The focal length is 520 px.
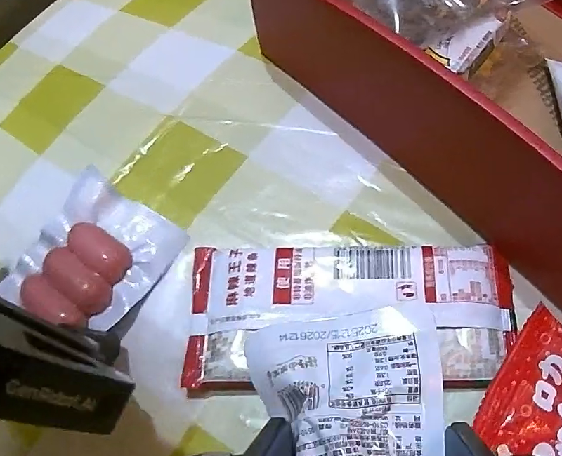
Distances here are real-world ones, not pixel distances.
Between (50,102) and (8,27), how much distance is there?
132 mm

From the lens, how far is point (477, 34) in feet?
0.703

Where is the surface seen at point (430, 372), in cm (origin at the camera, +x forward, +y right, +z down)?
(13.6, 4.1, 4.0)

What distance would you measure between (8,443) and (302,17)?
0.228 m

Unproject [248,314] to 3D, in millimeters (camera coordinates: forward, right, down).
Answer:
(202, -13, 33)

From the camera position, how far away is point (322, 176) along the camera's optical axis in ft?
0.780

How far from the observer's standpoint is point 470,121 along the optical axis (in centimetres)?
17.3

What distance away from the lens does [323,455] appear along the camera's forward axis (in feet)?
0.428

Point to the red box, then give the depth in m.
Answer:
[466, 161], 0.190 m

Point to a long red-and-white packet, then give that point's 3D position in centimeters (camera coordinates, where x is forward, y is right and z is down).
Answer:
[347, 273], at (20.4, 2.6, 1.8)

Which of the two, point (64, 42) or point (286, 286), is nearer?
point (286, 286)

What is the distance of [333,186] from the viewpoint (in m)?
0.234

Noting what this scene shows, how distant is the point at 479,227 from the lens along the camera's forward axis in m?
0.210

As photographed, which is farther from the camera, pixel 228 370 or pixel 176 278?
pixel 176 278

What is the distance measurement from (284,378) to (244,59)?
195 mm

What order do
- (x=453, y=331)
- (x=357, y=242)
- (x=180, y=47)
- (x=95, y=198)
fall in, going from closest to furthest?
(x=453, y=331)
(x=357, y=242)
(x=95, y=198)
(x=180, y=47)

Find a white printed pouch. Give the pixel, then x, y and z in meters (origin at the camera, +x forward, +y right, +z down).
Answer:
[354,386], at (0.138, 0.020, 0.043)

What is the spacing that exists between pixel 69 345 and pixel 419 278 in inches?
5.15

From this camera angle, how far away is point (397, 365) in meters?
0.138

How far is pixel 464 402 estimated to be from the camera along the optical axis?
0.593ft
